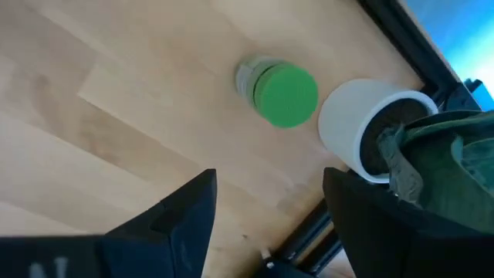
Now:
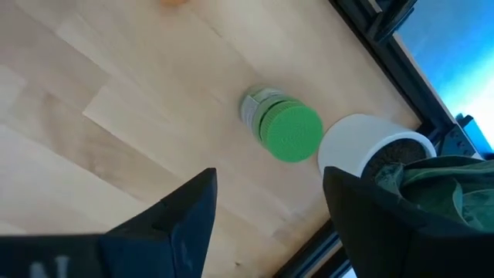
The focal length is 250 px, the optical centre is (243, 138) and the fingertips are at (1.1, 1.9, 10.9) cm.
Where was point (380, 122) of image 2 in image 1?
[380, 85]
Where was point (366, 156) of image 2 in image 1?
[366, 118]
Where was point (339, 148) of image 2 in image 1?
[339, 113]
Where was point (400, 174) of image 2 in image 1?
[401, 134]
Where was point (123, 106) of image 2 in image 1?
[116, 85]
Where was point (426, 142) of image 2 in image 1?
[427, 100]
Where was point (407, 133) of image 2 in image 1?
[407, 92]
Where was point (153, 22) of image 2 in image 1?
out of view
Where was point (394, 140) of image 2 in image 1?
[394, 100]
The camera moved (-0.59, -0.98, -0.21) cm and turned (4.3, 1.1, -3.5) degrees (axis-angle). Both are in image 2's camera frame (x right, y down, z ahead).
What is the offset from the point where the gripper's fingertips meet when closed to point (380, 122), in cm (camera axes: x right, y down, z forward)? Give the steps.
In image 1: (380, 85)
Lens distortion: small
With the camera's turn undone = (380, 85) rotated by (-4.3, -1.1, 3.5) degrees = (375, 113)
Parallax in y = 113 − 122 = -9 px, too small to triangulate
Estimated depth ≈ 25.5 cm
Right of the camera = (x − centre x) × depth ÷ focal length = (380 − 243) × 25.5 ÷ 250 = 14.0 cm
Down from the camera = (y − centre y) × depth ÷ focal length = (122 − 138) × 25.5 ÷ 250 = -1.6 cm
From the fingertips = (right, down, depth) − fingertips = (14.0, -1.6, 25.5) − (1.1, 1.9, 10.9) = (12.9, -3.5, 14.6) cm
Would the fingertips close on that exact spot? no
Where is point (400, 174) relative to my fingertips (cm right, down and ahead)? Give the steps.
In image 1: (401, 134)
Lens distortion: small
With the camera's turn undone = (401, 134) rotated by (-4.3, -1.1, 3.5) degrees = (394, 162)
Parallax in y = 162 − 174 = -12 px
Pixels from centre = 162 − 138 = 24 px
Depth = (focal length × move down − pixels from centre × move ahead) ÷ parallax = (250 × (-0.98) − 24 × (-0.21)) ÷ (-12) = (-245 − (-5.04)) ÷ (-12) = -239.96 ÷ (-12) = 20.0 cm
Right of the camera ≈ 12.8 cm
Down from the camera ≈ 2.9 cm
From the fingertips = (right, down, depth) − fingertips = (12.8, 2.9, 20.0) − (1.1, 1.9, 10.9) = (11.7, 1.0, 9.1) cm
Would the fingertips close on that exact spot? no
